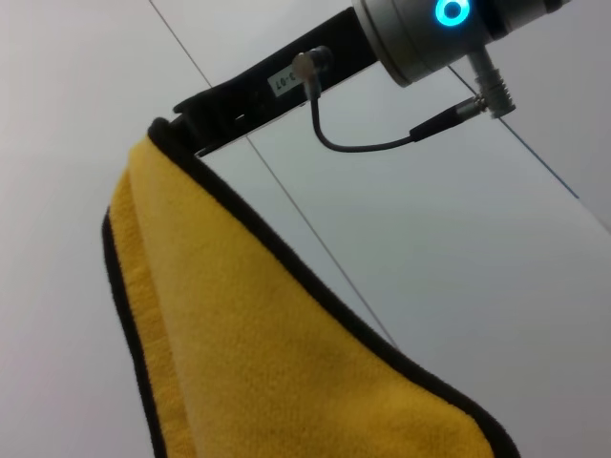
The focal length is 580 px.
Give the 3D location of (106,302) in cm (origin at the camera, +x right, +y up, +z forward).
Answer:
(-15.8, -5.9, 48.1)

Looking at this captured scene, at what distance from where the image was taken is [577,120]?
2.226ft

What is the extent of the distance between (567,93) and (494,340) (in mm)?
314

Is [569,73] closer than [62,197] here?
No

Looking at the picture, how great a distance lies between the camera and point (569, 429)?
0.533 m

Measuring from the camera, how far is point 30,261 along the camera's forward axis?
0.482 meters

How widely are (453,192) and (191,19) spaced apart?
369mm

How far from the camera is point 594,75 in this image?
0.655 m

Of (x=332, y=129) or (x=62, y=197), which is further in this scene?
(x=332, y=129)

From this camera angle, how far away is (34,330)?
0.454m

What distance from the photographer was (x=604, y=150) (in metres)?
0.663

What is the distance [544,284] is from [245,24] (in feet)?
1.511

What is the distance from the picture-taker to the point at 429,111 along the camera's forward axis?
2.355 feet

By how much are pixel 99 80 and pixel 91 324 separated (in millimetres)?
271

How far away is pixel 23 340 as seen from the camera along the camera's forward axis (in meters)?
0.448

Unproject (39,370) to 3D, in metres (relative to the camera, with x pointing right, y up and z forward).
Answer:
(-0.194, -0.104, 0.440)

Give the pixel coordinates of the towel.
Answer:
(267, 362)
